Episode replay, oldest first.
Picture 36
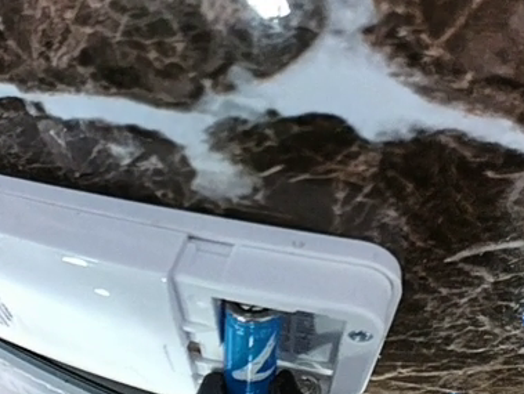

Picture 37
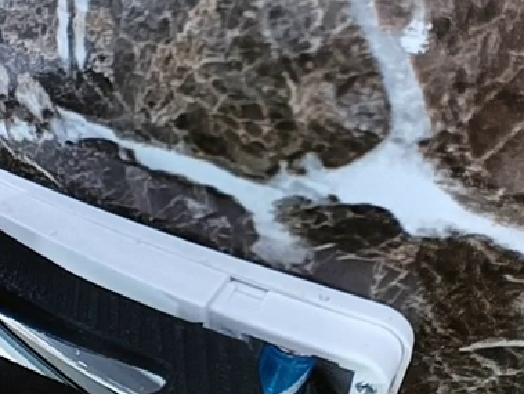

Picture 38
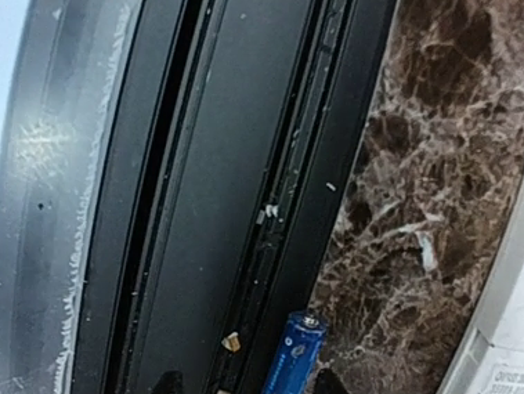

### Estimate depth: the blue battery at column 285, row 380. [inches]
4.6

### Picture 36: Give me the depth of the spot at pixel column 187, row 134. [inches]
2.8

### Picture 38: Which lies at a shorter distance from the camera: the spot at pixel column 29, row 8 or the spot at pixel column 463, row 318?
spot at pixel column 29, row 8

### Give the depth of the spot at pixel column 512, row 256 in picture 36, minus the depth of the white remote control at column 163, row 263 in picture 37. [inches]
-0.8

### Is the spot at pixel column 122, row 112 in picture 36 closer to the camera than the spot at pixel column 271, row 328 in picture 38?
yep

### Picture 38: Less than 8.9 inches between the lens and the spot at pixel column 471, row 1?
yep

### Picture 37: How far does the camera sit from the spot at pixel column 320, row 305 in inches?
3.2

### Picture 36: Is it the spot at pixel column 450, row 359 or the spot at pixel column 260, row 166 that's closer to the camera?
spot at pixel column 260, row 166

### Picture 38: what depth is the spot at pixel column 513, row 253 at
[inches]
4.2

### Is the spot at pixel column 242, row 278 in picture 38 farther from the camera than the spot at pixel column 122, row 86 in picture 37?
yep

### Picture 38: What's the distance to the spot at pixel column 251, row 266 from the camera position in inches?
4.7

